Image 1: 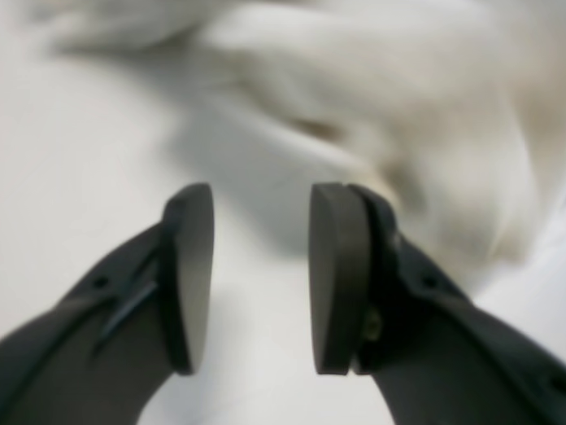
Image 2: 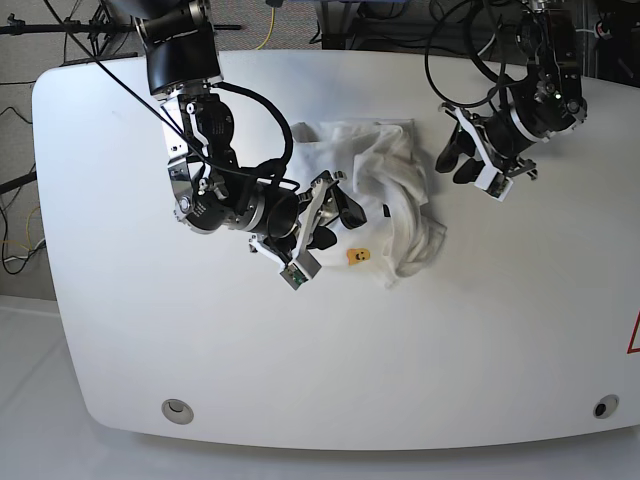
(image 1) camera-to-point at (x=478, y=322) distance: 0.072 m
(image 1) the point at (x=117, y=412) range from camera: 0.079 m
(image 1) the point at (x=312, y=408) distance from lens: 0.154 m
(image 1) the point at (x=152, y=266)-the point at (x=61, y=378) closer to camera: the point at (x=61, y=378)
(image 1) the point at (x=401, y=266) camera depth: 0.087 m
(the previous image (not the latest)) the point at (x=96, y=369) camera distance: 0.071 m
